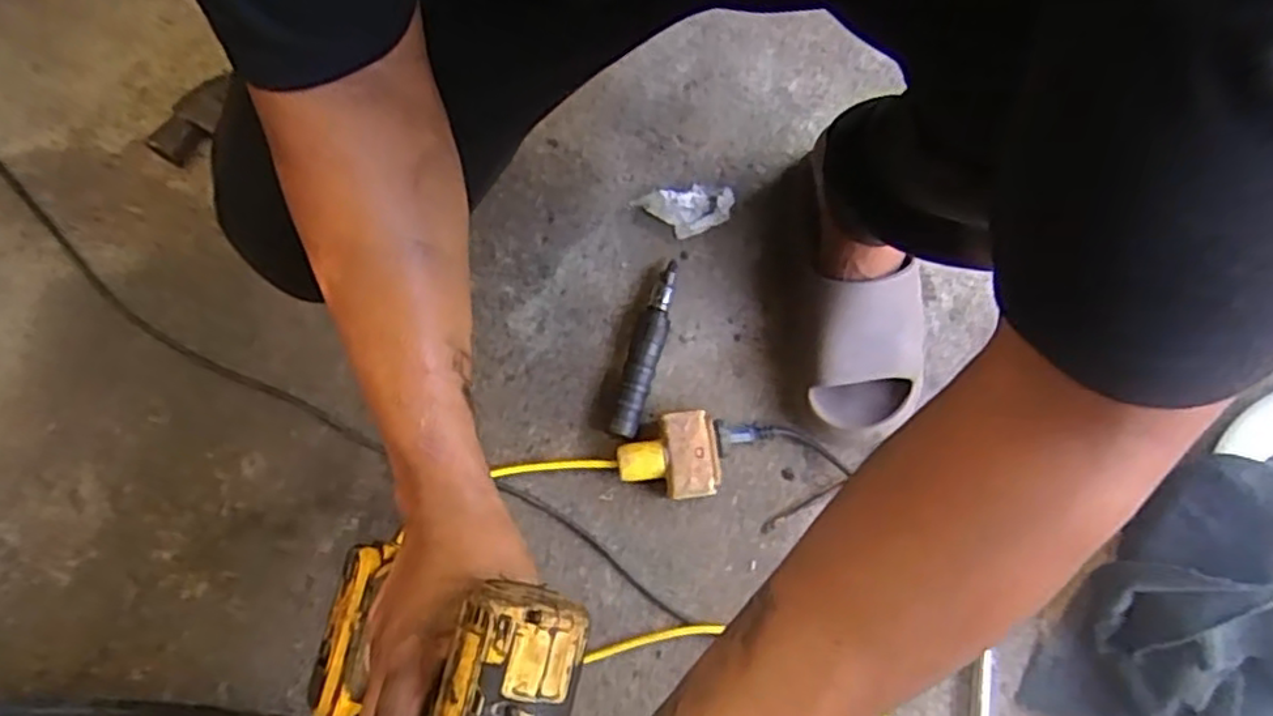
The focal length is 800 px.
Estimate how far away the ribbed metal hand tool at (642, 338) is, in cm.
74.2
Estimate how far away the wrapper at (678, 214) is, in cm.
77.5
